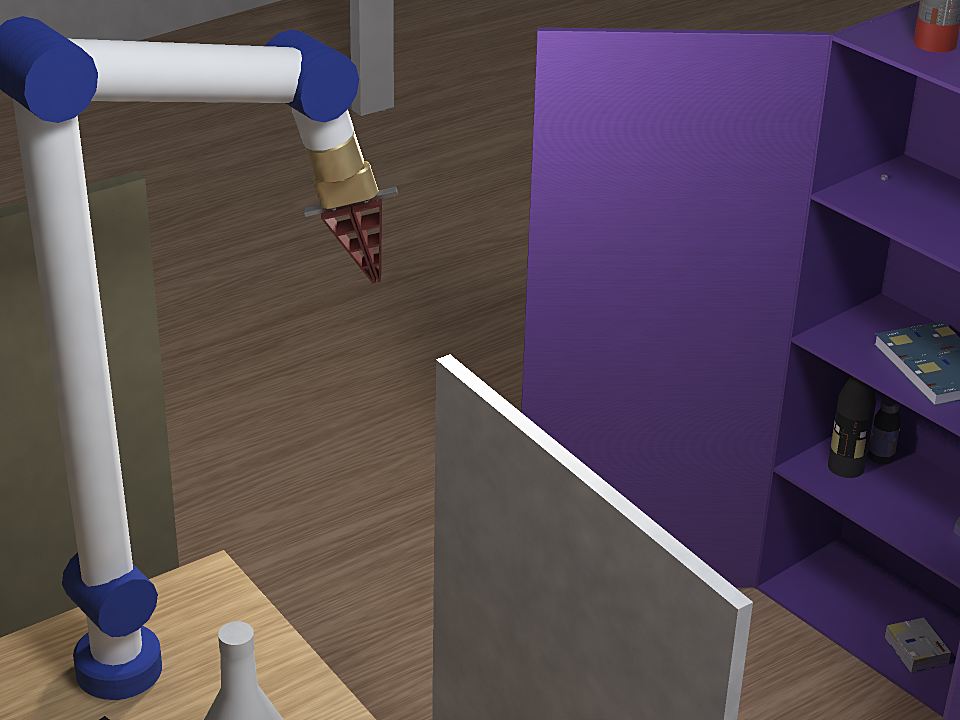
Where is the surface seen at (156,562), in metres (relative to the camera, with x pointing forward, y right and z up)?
(2.286, -0.403, -0.252)

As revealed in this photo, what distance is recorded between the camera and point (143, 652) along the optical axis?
1.928m

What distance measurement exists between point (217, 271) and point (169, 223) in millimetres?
250

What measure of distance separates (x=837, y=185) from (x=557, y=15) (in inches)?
103.09

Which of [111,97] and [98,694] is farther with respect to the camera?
[98,694]

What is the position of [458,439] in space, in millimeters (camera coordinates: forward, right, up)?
(2215, -26, -96)

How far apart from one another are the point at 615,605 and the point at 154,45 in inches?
31.77

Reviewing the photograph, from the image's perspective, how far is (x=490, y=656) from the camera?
232.0 cm

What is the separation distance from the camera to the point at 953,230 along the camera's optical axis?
2.660 metres

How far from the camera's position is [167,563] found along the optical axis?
2.298 meters

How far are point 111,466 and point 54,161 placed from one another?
0.338 m

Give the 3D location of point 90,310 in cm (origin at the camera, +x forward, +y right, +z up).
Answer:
(168.1, -35.7, 4.5)

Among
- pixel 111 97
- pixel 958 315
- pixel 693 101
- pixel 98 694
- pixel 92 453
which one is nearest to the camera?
pixel 111 97

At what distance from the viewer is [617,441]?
2.990 m

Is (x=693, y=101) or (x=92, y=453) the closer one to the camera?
(x=92, y=453)

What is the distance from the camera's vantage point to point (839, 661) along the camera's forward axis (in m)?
3.018

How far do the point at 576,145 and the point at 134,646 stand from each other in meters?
1.114

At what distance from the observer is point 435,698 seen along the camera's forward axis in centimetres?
249.6

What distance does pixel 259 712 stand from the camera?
159.5 cm

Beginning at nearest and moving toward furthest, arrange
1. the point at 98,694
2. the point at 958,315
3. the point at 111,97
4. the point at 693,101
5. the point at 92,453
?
the point at 111,97 → the point at 92,453 → the point at 98,694 → the point at 693,101 → the point at 958,315

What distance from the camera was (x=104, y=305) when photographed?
6.753 ft

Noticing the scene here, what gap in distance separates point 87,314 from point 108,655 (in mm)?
415

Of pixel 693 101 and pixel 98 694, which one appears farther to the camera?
pixel 693 101
